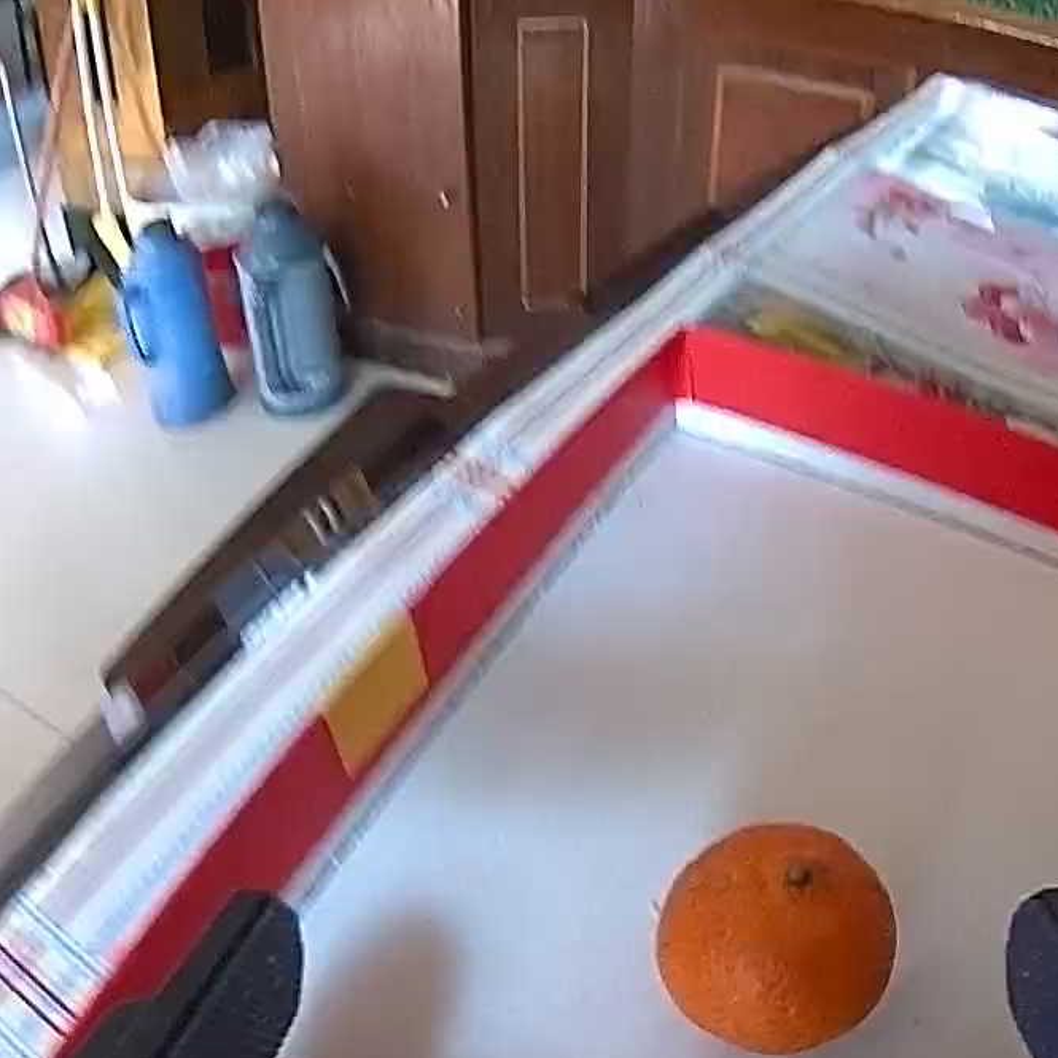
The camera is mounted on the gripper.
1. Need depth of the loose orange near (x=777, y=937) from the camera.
Approximately 12.3 cm.
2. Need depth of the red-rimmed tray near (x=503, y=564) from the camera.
Approximately 18.7 cm.
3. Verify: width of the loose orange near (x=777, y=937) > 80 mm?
No.
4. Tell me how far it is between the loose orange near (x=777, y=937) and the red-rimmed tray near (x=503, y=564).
Approximately 9.5 cm.
